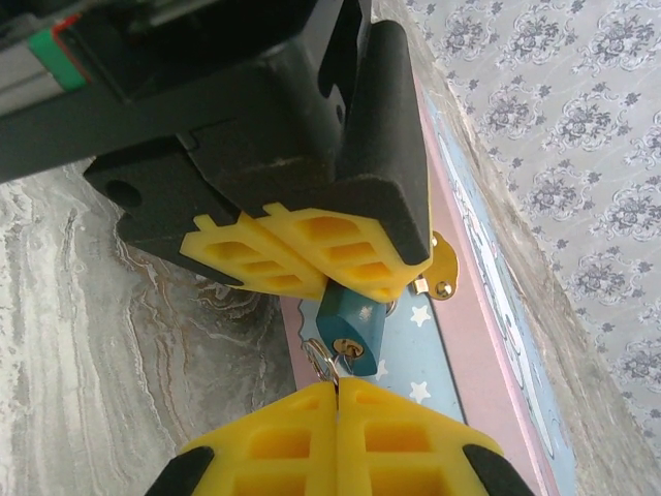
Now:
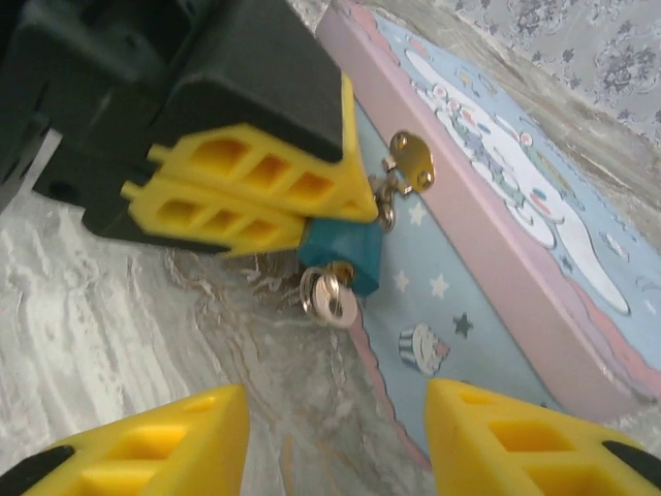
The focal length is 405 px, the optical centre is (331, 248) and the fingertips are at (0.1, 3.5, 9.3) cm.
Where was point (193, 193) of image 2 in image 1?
[262, 243]
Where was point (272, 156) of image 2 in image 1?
[366, 244]
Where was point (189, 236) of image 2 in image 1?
[216, 265]
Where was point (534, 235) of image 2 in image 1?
[515, 374]
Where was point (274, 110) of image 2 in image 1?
[413, 220]
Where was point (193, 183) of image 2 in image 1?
[273, 237]
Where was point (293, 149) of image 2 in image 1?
[389, 246]
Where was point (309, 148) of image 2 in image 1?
[400, 249]
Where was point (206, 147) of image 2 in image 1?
[319, 219]
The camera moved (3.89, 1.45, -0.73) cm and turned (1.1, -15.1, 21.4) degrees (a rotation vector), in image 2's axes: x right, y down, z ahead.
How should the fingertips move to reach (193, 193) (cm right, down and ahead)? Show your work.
In image 1: (262, 243)
Lens distortion: small
Without the rotation = (262, 243) rotated by (-1.1, 15.1, -21.4) degrees = (371, 256)
Parallax in x = 371 - 193 = 178 px
Pixels from centre = 371 - 331 = 40 px
Depth = (focal length * move right - pixels from centre * move ahead) / parallax = (405 * 3.89 - 40 * (-0.73)) / 178 = (1575.45 - (-29.2)) / 178 = 1604.65 / 178 = 9.0 cm
Right of the camera = (x - centre x) * depth / focal length = (193 - 331) * 9.0 / 405 = -3.1 cm
Down from the camera = (y - centre y) * depth / focal length = (193 - 248) * 9.0 / 405 = -1.2 cm
Offset = (right, down, depth) - fingertips = (-3.1, -1.2, 9.0) - (0.1, 3.5, 9.3) = (-3.2, -4.7, -0.3) cm
Between the fingers? no
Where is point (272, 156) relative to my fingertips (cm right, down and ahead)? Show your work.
In image 1: (366, 244)
Lens distortion: small
Without the rotation = (366, 244) rotated by (-1.1, 15.1, -21.4) degrees = (473, 218)
Parallax in x = 473 - 272 = 201 px
Pixels from centre = 473 - 331 = 142 px
Depth = (focal length * move right - pixels from centre * move ahead) / parallax = (405 * 3.89 - 142 * (-0.73)) / 201 = (1575.45 - (-103.66)) / 201 = 1679.11 / 201 = 8.4 cm
Right of the camera = (x - centre x) * depth / focal length = (272 - 331) * 8.4 / 405 = -1.2 cm
Down from the camera = (y - centre y) * depth / focal length = (156 - 248) * 8.4 / 405 = -1.9 cm
Offset = (right, down, depth) - fingertips = (-1.2, -1.9, 8.4) - (0.1, 3.5, 9.3) = (-1.3, -5.4, -0.9) cm
Between the fingers? no
